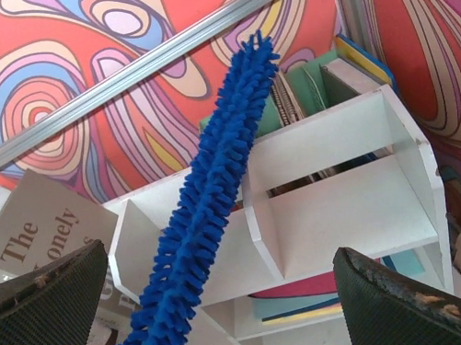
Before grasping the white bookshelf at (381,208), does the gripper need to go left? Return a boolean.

false

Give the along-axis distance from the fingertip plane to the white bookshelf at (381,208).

approx. 21.4 cm

